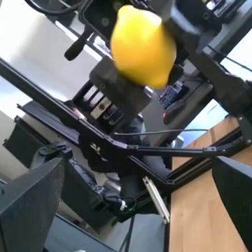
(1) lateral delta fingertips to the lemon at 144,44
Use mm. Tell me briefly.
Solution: It comes to 4 millimeters right.
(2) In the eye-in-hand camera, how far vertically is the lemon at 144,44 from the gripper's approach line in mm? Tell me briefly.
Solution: 54 millimeters up in the wrist view.
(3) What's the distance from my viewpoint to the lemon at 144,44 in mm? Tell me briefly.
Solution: Somewhere near 139 millimeters.
